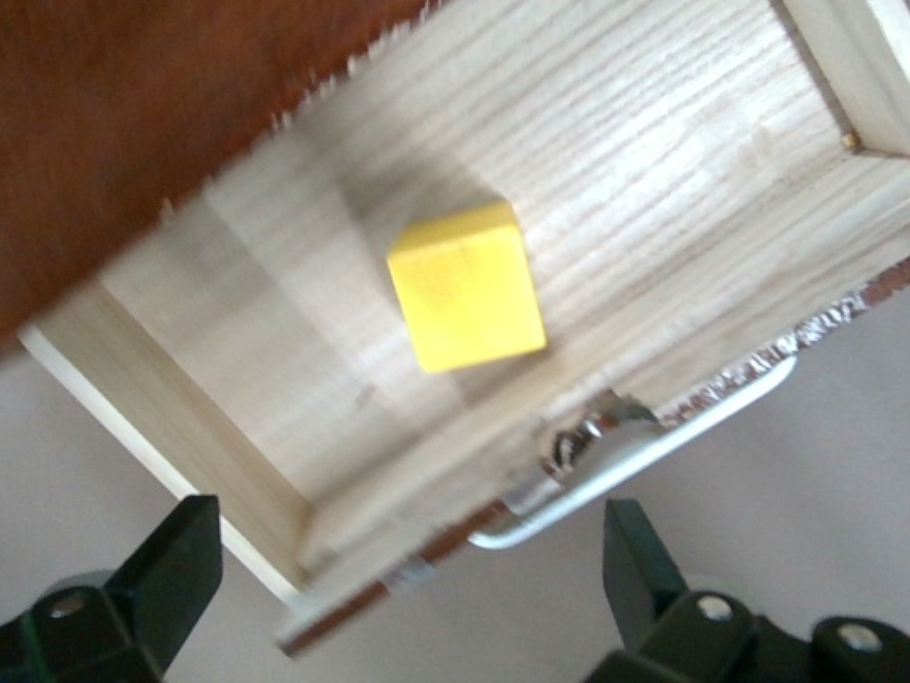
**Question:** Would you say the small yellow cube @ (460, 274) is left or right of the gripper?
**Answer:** Should be right.

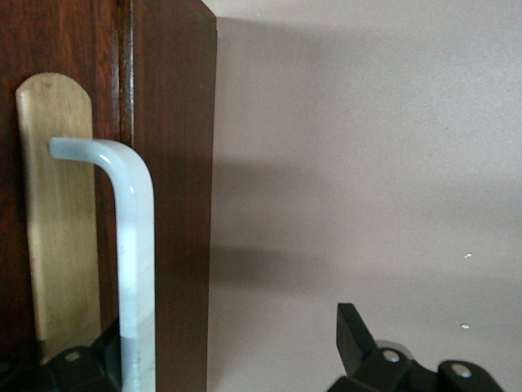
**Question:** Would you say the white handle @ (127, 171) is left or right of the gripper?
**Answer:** Should be left.

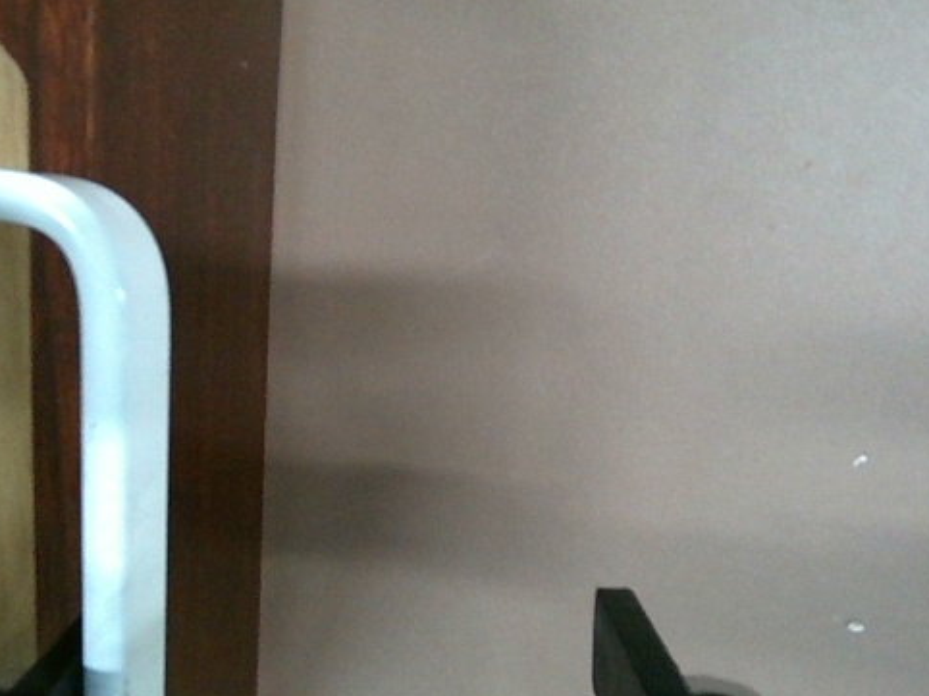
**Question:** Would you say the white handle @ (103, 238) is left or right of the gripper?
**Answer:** Should be left.

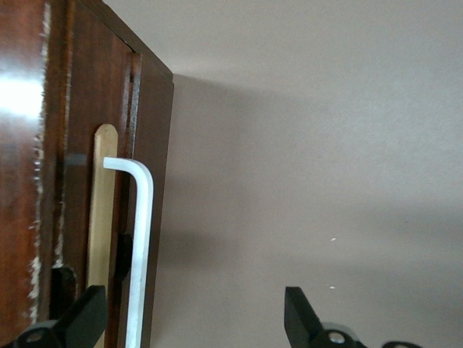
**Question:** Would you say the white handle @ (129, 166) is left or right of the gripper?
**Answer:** Should be left.

